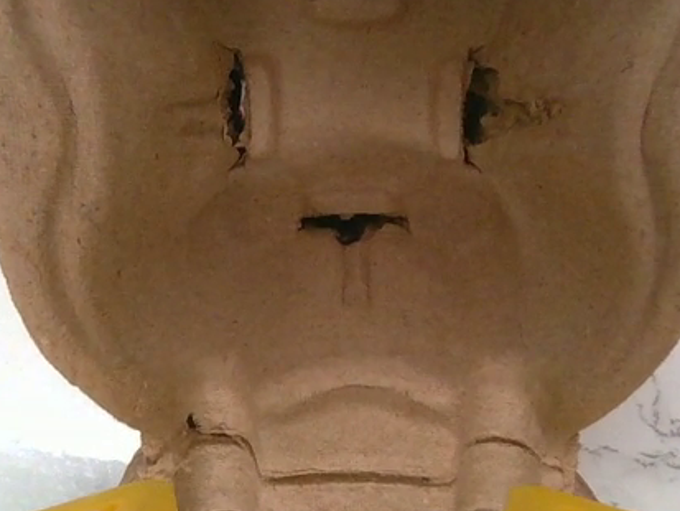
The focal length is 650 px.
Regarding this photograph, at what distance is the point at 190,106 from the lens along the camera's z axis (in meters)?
0.111

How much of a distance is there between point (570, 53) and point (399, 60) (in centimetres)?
3.5

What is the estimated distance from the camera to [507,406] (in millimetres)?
105

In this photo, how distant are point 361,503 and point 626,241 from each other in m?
0.058

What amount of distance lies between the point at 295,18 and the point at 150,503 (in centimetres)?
8.5

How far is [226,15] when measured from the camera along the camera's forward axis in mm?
113

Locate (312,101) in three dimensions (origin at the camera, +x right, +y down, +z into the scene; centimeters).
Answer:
(-0.5, -3.0, 12.5)

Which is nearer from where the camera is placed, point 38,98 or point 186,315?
point 38,98

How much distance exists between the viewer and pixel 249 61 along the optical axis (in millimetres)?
121

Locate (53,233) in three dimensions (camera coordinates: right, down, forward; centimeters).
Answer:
(-4.1, -0.3, 9.2)

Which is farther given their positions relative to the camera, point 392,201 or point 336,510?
point 392,201

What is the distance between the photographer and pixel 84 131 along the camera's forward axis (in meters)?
0.090

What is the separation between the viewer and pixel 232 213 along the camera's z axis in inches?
4.87

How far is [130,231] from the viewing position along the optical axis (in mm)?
101

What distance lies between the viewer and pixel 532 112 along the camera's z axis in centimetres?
10.8

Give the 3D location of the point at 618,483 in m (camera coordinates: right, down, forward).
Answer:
(0.083, 0.068, 0.191)

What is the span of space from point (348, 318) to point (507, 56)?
5.2 cm

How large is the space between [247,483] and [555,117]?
77 mm

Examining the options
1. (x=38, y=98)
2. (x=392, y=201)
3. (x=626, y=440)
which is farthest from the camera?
(x=626, y=440)

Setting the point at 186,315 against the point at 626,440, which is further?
the point at 626,440

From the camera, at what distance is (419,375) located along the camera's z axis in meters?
0.101

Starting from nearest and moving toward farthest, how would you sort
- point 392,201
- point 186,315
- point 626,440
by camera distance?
point 186,315, point 392,201, point 626,440

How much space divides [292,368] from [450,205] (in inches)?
1.82
